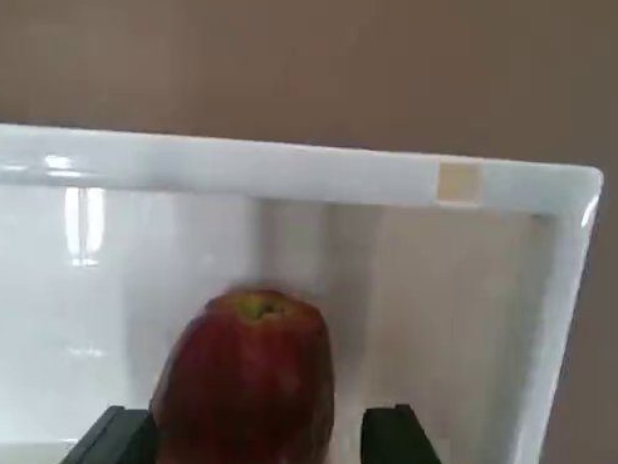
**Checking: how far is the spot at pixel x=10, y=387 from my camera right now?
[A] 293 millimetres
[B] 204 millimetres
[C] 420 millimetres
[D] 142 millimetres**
B

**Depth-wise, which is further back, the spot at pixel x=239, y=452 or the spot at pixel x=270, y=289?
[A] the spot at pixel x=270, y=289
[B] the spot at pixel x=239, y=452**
A

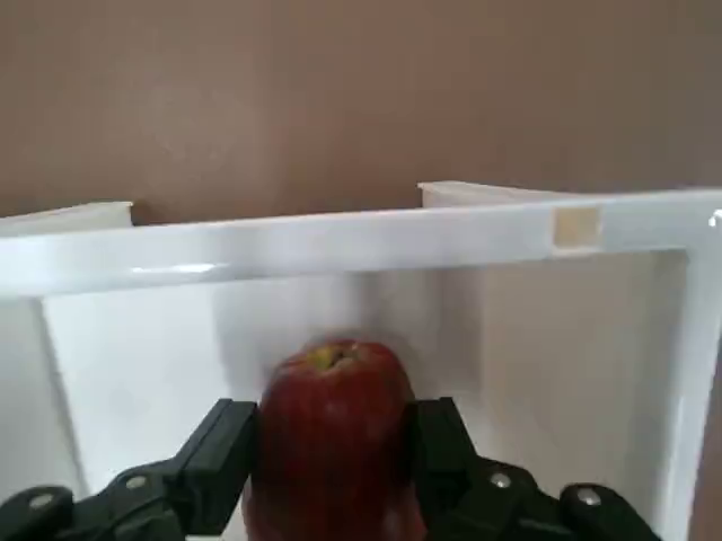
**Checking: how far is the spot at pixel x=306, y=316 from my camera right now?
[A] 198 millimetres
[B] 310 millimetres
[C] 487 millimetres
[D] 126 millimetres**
A

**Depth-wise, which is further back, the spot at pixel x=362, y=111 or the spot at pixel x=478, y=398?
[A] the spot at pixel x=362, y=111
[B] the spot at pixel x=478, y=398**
B

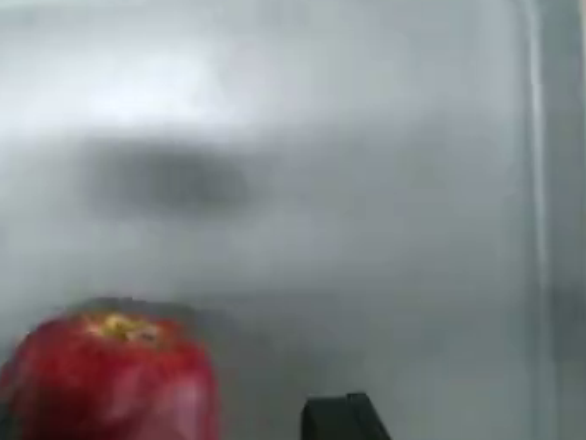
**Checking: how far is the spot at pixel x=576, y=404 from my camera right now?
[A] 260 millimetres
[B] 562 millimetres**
A

